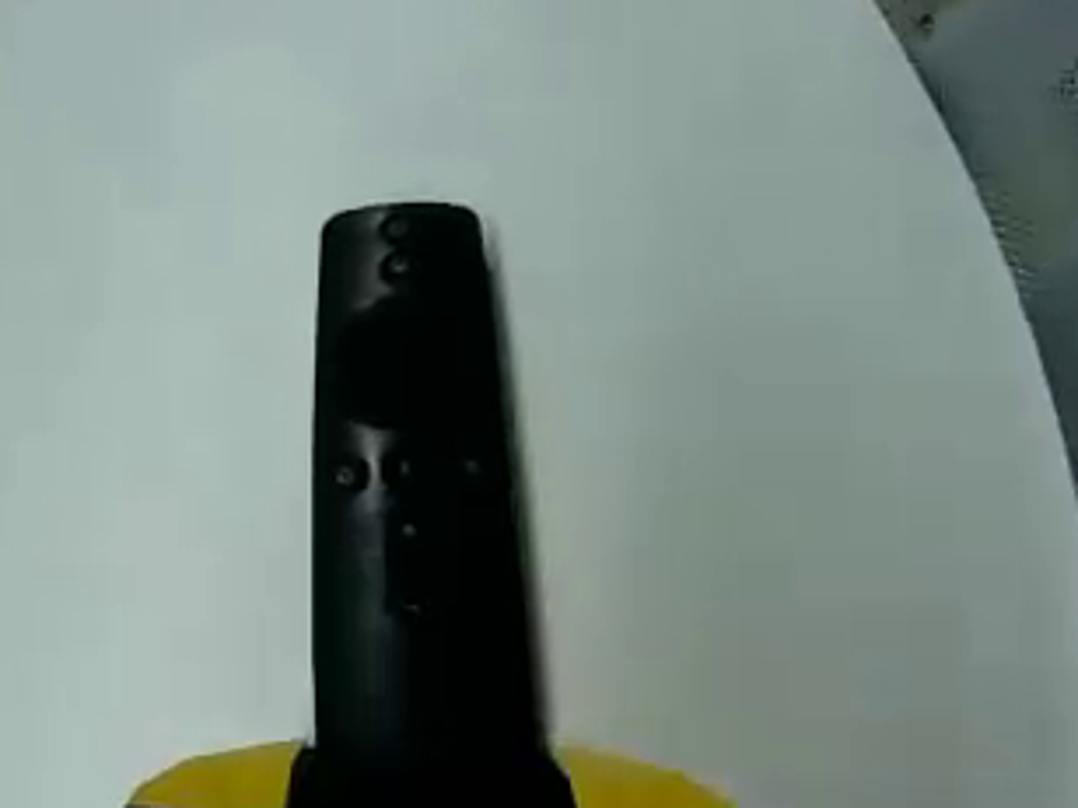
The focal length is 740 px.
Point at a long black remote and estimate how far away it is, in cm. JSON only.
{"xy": [439, 792], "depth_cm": 10.1}
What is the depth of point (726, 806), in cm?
8.1
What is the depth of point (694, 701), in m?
0.126
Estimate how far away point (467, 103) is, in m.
0.205
